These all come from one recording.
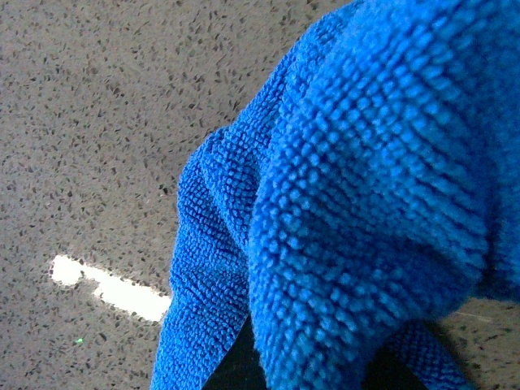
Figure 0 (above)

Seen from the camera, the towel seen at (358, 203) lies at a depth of 0.060 metres.
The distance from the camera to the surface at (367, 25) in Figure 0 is 0.064 metres.
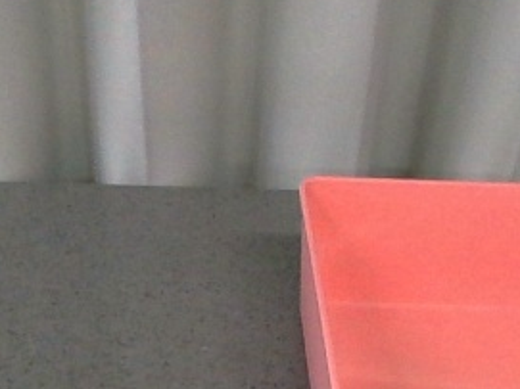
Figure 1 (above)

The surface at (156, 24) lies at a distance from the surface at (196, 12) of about 0.037 metres.
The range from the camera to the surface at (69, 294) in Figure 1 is 0.565 metres.
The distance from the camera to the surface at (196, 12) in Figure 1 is 0.639 metres.
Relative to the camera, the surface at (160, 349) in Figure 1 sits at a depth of 0.520 metres.
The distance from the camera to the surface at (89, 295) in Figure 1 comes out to 0.564 metres.
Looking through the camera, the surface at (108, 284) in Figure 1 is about 0.577 metres away.
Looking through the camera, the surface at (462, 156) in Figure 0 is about 0.059 metres away.
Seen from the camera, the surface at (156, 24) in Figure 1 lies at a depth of 0.625 metres.
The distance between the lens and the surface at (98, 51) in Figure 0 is 0.139 metres.
